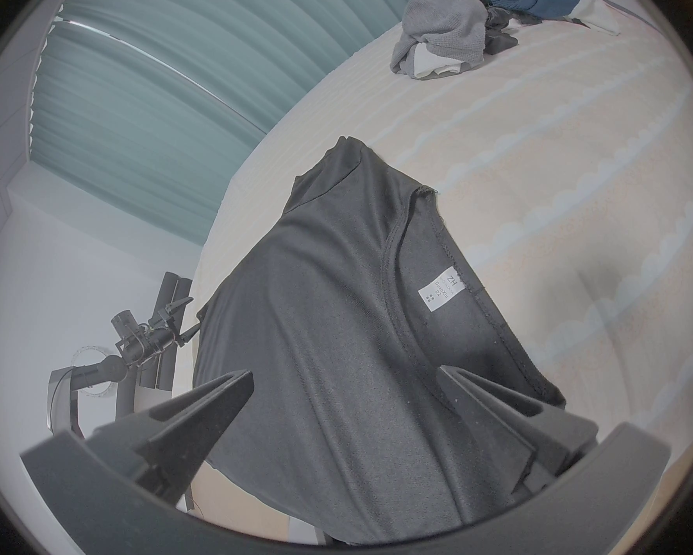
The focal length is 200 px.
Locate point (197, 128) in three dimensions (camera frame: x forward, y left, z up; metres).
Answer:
(1.058, 1.110, 1.108)

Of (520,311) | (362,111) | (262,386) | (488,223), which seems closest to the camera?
(520,311)

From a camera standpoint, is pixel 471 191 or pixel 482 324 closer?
pixel 482 324

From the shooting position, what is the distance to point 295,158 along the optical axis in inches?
17.33

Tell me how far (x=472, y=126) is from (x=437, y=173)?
0.239 ft

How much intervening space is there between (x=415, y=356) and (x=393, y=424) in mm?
52

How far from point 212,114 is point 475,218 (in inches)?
69.14

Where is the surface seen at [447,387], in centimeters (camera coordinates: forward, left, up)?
(8.2, -4.7, -5.1)

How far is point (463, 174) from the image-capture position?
0.156 metres

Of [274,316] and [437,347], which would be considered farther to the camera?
[274,316]

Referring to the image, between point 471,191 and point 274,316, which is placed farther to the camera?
point 274,316

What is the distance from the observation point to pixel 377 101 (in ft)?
0.988

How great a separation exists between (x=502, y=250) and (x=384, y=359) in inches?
4.64

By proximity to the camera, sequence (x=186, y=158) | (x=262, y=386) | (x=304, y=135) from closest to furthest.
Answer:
1. (x=262, y=386)
2. (x=304, y=135)
3. (x=186, y=158)

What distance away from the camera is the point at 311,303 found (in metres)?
0.219

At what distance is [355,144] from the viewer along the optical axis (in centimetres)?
25.8

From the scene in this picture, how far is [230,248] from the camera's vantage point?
522 millimetres

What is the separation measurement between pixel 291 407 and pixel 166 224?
8.627ft

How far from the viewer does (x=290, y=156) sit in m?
0.480

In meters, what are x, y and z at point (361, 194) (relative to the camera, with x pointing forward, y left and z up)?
(0.221, -0.018, 0.094)

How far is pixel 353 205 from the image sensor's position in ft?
0.740

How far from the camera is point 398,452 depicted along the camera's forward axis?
0.115 m

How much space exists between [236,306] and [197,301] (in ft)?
1.427
